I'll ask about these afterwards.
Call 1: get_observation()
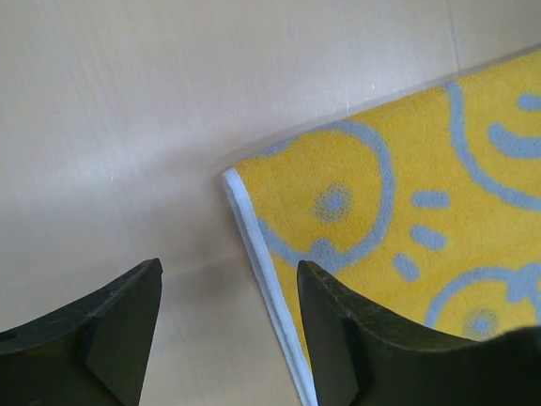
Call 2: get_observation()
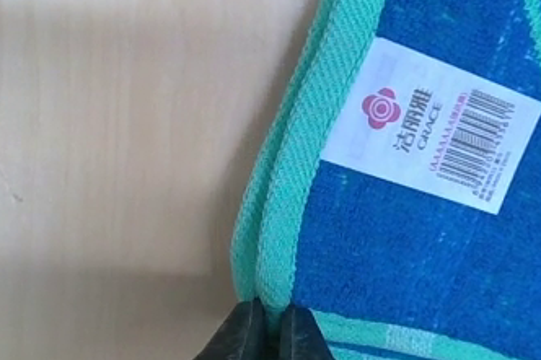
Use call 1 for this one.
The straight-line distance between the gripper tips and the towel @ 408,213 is 11 centimeters.
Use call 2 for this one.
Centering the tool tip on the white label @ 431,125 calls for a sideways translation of 4 centimeters to the right.
